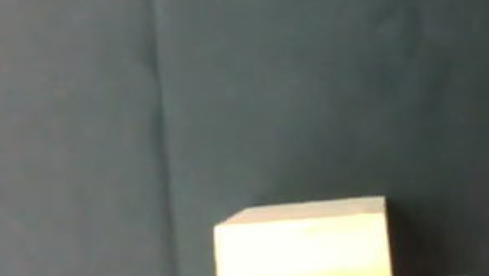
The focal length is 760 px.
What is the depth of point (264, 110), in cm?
32.8
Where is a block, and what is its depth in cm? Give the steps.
Location: (304, 256)
Opposite edges: (216, 265), (390, 250)
Span in the image = √((390 − 216)² + (265 − 250)²) = 175 px
True span ≈ 6.2 cm
Distance = focal length × true span ÷ span in the image = 760 × 6.2 ÷ 175 = 26.9 cm
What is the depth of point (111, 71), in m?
0.337
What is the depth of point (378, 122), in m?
0.323
